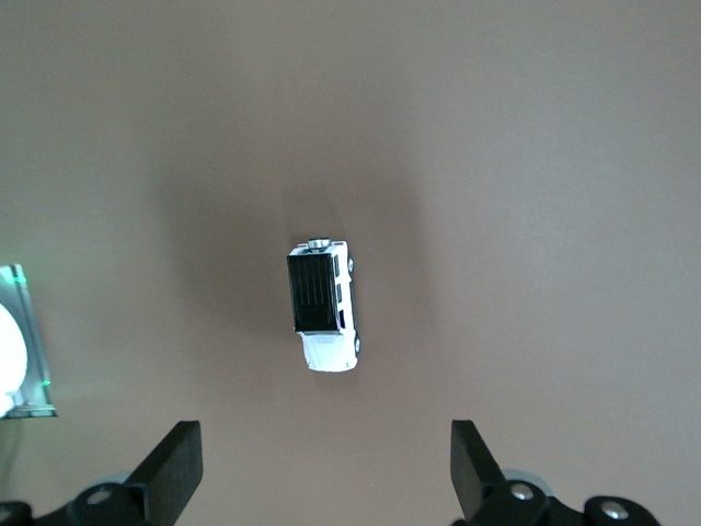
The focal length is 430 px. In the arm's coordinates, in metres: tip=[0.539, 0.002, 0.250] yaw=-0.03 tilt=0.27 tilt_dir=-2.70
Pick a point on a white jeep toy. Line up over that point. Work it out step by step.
White jeep toy: pixel (320, 263)
Spot straight below the gripper: (406, 279)
Gap right in the image ≈ -0.069 m
Gap up in the image ≈ 0.023 m
Image right, in the arm's axes = (cos(yaw), sin(yaw)) = (cos(-0.03), sin(-0.03)) = (1.000, -0.030)
Image up, in the arm's axes = (-sin(yaw), cos(yaw)) = (0.030, 1.000)
Move = gap right · image right + gap up · image up = -0.069 · (1.000, -0.030) + 0.023 · (0.030, 1.000) = (-0.068, 0.025) m
Target = tip + move = (0.539, 0.002) + (-0.068, 0.025) = (0.471, 0.027) m
Length of the move = √((-0.068)² + 0.025²) = 0.072 m
Lined up to begin with (within 0.02 m)? 0.072 ≥ 0.02, so no
